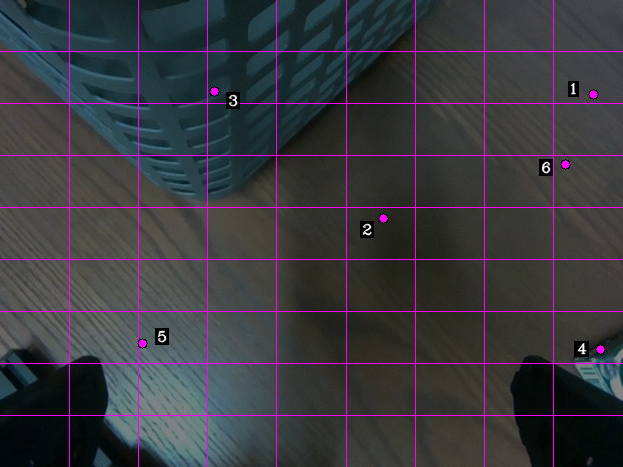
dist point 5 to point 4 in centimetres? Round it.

37

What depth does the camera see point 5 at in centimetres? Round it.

31

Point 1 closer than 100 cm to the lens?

Yes.

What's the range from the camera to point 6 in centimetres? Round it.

40

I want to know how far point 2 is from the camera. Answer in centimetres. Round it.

37

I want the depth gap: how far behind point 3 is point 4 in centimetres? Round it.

16

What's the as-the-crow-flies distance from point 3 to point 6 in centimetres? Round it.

36

